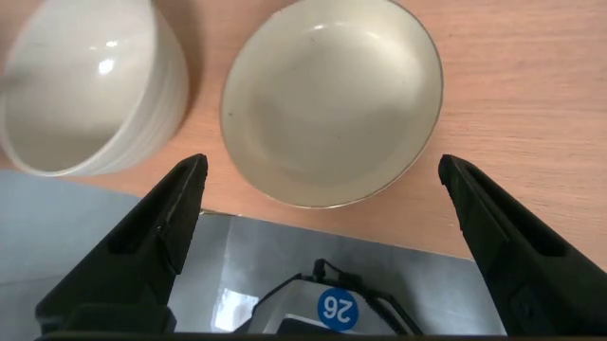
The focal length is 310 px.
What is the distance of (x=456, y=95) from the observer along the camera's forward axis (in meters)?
0.207

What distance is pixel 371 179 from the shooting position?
205 mm

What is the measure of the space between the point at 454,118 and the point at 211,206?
19.2 cm

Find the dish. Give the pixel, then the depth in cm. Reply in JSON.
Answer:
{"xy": [331, 99], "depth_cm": 23.2}

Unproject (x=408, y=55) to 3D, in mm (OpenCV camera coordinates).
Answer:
(69, -74, 198)

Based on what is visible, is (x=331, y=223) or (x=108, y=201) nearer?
(x=331, y=223)

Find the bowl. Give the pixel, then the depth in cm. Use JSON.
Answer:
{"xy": [90, 85], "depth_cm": 27.9}

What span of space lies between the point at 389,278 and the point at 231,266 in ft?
1.747

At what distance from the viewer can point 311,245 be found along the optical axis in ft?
3.253

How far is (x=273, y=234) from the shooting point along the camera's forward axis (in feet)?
3.403

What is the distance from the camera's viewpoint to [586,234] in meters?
0.167

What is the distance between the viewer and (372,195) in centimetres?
19.7

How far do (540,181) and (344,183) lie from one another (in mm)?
116

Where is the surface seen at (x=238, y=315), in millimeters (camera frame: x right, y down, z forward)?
(-219, 506, 1063)

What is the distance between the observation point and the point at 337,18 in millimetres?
219

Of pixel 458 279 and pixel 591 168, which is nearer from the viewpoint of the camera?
pixel 591 168

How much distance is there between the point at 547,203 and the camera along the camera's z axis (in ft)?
0.579

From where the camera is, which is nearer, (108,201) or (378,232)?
(378,232)

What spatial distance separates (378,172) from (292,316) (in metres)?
0.683
